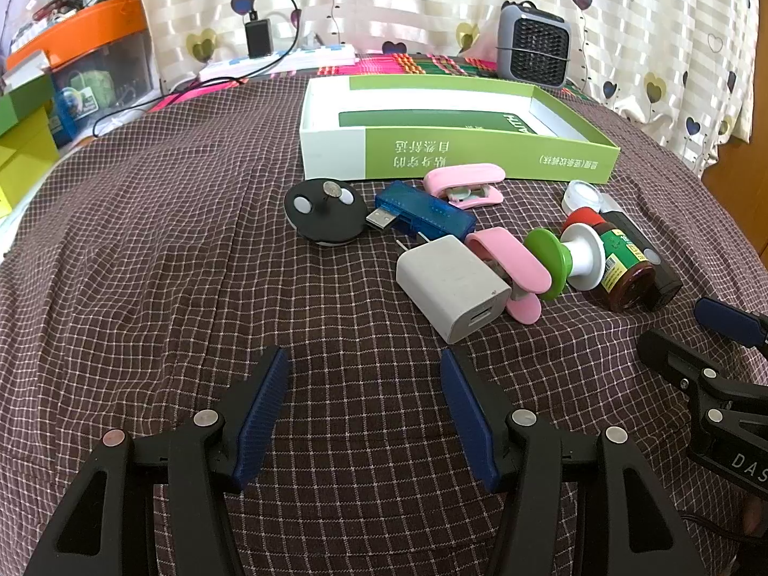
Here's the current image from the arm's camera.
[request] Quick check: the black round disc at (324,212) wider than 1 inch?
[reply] yep
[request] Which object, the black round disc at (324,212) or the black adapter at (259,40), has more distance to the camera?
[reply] The black adapter, it's more distant.
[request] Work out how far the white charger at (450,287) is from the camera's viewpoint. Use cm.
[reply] 12.4 centimeters from the camera.
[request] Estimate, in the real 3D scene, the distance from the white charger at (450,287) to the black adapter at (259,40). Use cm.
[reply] I'd say 51.2 centimeters.
